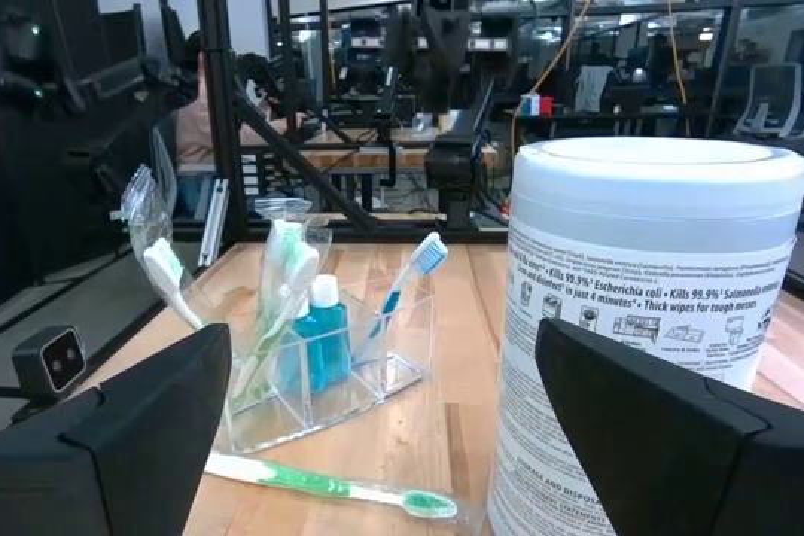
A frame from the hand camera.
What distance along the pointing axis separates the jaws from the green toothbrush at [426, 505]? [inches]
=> Along the tool axis, the green toothbrush at [426, 505] sits beyond the tool tip by 5.1 inches.
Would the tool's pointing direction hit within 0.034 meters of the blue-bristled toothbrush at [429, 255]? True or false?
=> false
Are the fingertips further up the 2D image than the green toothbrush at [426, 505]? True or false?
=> True.
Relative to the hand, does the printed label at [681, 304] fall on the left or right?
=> The lateral correction needed for the printed label at [681, 304] is to the right.
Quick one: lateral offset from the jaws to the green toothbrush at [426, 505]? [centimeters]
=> Relative to the jaws, the side-to-side position of the green toothbrush at [426, 505] is 3.7 centimeters to the right.
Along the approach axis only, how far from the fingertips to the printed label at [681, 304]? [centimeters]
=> Ignoring sideways offset, the printed label at [681, 304] is ahead of the fingertips along the gripper's axis by 6.1 centimeters.
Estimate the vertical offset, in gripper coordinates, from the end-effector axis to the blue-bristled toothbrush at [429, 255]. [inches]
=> The gripper's vertical error to the blue-bristled toothbrush at [429, 255], expressed in its own frame, is 1.8 inches down.
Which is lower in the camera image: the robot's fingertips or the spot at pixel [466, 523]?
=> In the camera image, the spot at pixel [466, 523] appears lower than the robot's fingertips.
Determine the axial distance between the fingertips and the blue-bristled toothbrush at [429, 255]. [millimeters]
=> To be level with the blue-bristled toothbrush at [429, 255], the gripper must still advance 196 millimeters.
